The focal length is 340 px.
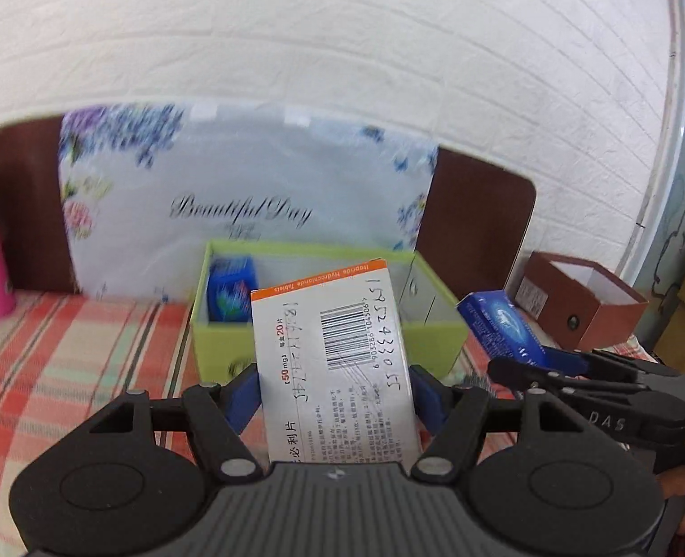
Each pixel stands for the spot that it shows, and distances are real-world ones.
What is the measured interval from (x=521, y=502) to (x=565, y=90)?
2.074 ft

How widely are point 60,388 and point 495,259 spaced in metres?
0.630

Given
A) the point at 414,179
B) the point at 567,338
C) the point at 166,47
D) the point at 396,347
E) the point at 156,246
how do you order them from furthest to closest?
the point at 567,338
the point at 414,179
the point at 156,246
the point at 166,47
the point at 396,347

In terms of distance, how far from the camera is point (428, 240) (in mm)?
469

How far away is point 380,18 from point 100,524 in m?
0.473

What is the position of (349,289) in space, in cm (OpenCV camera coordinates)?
(0.3, 0.4, 13.6)

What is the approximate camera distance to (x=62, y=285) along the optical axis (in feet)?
1.166

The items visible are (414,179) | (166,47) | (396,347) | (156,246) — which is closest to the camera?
(396,347)

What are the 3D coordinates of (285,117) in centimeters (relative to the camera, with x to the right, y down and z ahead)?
(-6.4, -18.4, 34.4)

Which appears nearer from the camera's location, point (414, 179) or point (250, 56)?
point (250, 56)

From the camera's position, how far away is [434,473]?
2.26 inches

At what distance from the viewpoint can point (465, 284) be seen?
527 millimetres

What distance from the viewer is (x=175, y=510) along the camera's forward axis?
0.043 meters

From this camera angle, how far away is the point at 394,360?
127 mm

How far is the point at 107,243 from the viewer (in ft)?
1.149

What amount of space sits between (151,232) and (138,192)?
0.055 metres

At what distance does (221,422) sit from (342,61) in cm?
40.2

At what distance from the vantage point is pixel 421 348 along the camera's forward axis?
329 mm

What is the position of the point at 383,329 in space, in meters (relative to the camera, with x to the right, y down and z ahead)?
(0.016, 0.020, 0.130)

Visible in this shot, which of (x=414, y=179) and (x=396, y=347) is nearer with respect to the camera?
(x=396, y=347)

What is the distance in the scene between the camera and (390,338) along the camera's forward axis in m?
0.129

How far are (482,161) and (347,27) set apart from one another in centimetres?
26.0

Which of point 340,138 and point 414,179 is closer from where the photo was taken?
point 340,138
